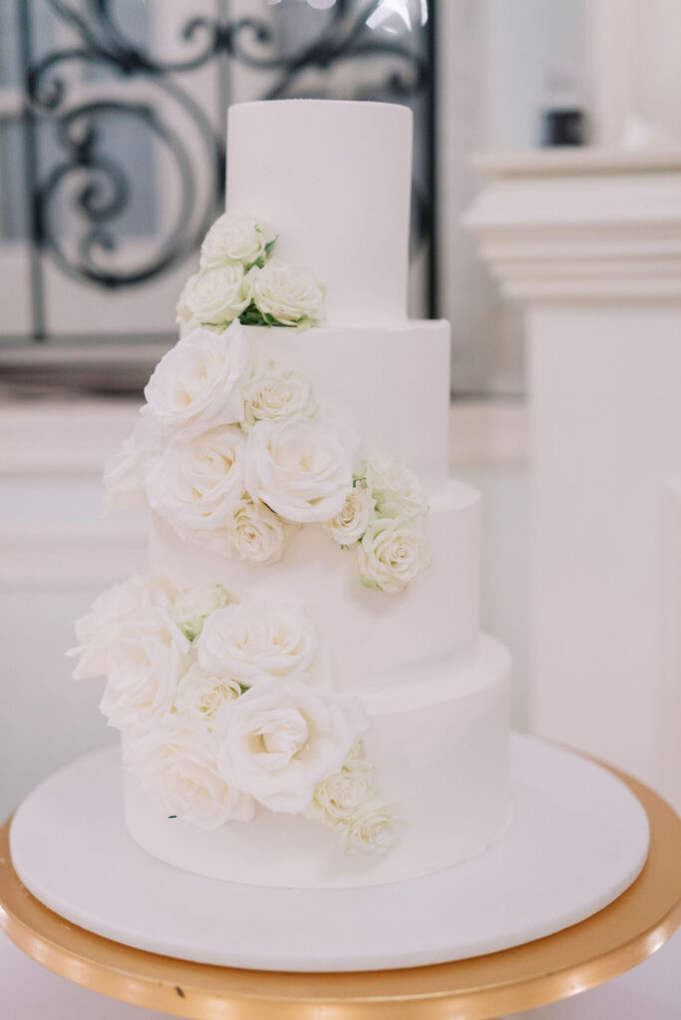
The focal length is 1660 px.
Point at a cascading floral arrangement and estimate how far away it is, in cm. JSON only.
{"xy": [249, 505], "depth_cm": 105.4}
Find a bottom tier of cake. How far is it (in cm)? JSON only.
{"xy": [413, 773], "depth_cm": 110.2}
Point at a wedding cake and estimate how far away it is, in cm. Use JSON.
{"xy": [306, 541], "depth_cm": 108.7}
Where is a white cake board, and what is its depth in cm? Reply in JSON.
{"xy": [347, 923], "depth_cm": 103.1}
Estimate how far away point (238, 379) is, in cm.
104.1
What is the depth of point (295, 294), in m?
1.069
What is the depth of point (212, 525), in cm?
104.6
